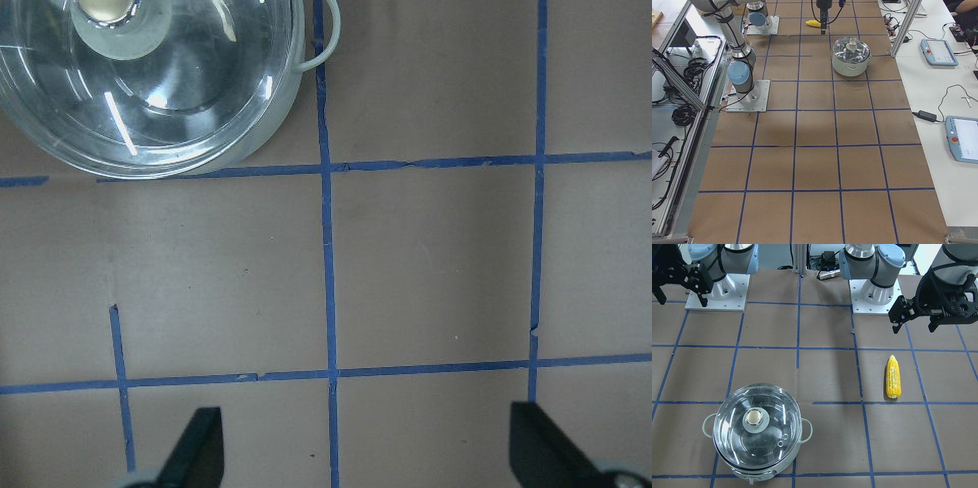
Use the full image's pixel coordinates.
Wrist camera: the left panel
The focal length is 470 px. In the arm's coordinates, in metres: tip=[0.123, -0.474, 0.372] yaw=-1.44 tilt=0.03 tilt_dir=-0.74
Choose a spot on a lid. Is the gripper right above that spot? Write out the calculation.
Lid: pixel (153, 80)
Where the gripper would land: (332, 265)
Offset right in the picture ≈ -0.163 m
Offset up in the picture ≈ 0.187 m
Picture right, in the arm's axes = (cos(yaw), sin(yaw)) = (cos(-1.44), sin(-1.44)) = (0.130, -0.991)
Picture up, in the arm's axes = (-sin(yaw), cos(yaw)) = (0.991, 0.130)
Move = offset right * picture right + offset up * picture up = -0.163 * (0.130, -0.991) + 0.187 * (0.991, 0.130) = (0.164, 0.186) m
New position = tip + move = (0.123, -0.474) + (0.164, 0.186) = (0.287, -0.288) m
Length of the move = sqrt(0.164^2 + 0.186^2) = 0.248 m
Lined up (within 0.02 m)? 0.248 >= 0.02, so no
